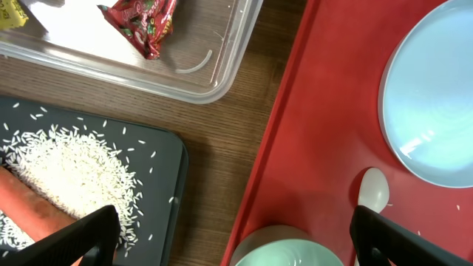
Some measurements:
Measured sideways from the fingers, the position of the snack wrapper seen at 140,18 is 7.5cm left.
Measured sideways from the fingers, the position of the black tray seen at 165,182 is 7.0cm left.
Relative to where the jaws point in the wrist view, the snack wrapper seen at 140,18 is 7.1cm up.
Measured along the approach axis, the fingertips are short of the snack wrapper seen at 140,18 by 13.6cm.
In this image, the depth of the black tray is roughly 23.5cm.
